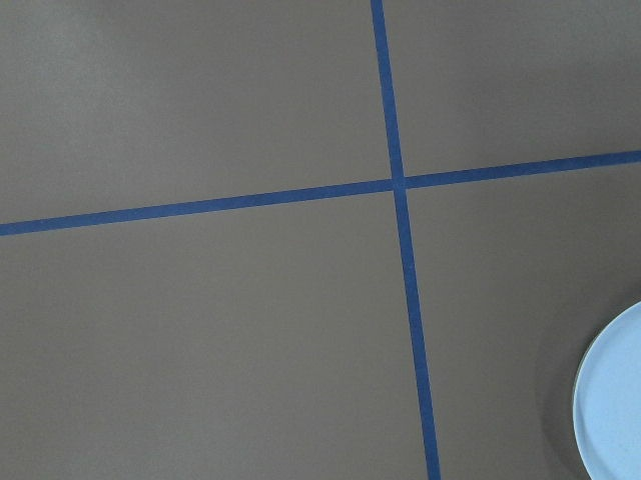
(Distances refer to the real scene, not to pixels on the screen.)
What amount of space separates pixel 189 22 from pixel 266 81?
3.38 inches

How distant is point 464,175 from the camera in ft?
1.24

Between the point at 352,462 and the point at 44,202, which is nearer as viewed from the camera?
the point at 352,462

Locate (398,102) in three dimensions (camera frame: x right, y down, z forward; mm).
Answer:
(64, -116, 385)

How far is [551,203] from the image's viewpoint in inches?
14.67

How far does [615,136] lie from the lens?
1.225ft

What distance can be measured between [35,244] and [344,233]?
0.26 metres

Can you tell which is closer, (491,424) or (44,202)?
(491,424)

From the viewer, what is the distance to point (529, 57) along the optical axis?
381 mm

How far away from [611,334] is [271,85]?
1.096 feet

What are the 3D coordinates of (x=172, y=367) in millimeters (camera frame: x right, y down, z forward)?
(-121, 102, 379)

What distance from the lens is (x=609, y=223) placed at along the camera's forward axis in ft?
1.21

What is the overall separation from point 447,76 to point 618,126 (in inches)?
5.62

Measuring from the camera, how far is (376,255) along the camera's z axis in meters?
0.38

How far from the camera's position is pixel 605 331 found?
13.50 inches

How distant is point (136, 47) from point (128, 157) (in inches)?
3.79

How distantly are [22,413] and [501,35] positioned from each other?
1.655 ft

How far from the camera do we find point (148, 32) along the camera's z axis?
400 millimetres

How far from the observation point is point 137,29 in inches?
15.78

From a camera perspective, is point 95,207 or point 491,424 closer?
point 491,424

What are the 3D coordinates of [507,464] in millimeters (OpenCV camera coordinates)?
(144, 172, 360)
